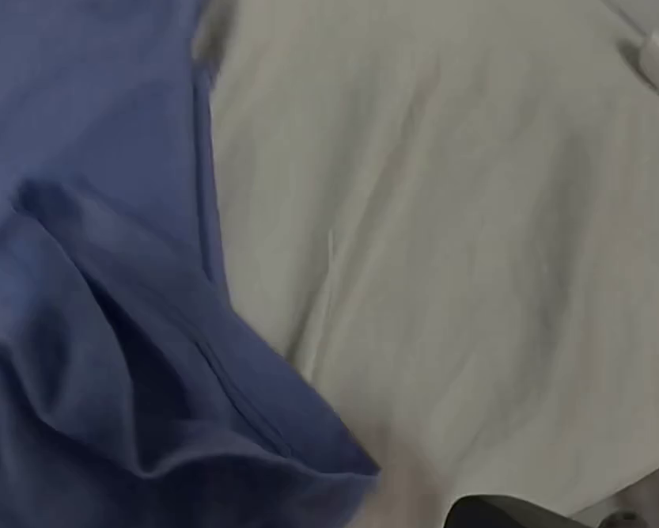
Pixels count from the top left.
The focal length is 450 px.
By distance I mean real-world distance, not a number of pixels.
The distance separating the spot at pixel <353, 235> and the spot at pixel <236, 331> is roughly 2.0 inches.
The distance separating the spot at pixel <524, 10> and the spot at pixel <256, 257> is roughly 9.9 inches.
The distance separating the spot at pixel <302, 191> and the spot at pixel <498, 207> is roughly 3.0 inches.
Depth comparison of the spot at pixel <236, 331> and the spot at pixel <524, 10>: the farther is the spot at pixel <524, 10>.
Between the spot at pixel <498, 207> and the spot at pixel <284, 324>, the one more in the foreground is the spot at pixel <284, 324>.
The distance from the camera to the spot at pixel <302, 191> is 6.3 inches.
The estimated depth of the spot at pixel <256, 257> from the camera is 5.9 inches.
